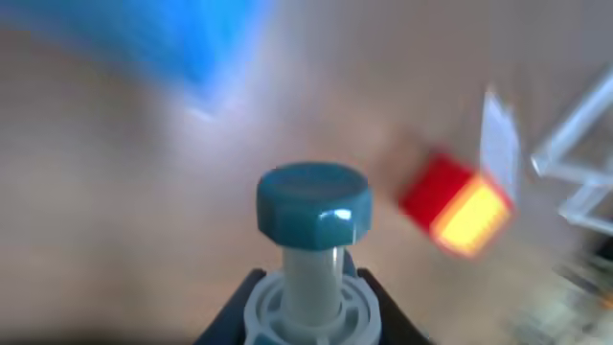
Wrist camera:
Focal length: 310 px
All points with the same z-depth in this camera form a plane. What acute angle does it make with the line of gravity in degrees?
44
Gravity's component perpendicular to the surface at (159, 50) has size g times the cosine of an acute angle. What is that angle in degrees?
5
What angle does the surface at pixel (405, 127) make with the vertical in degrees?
90
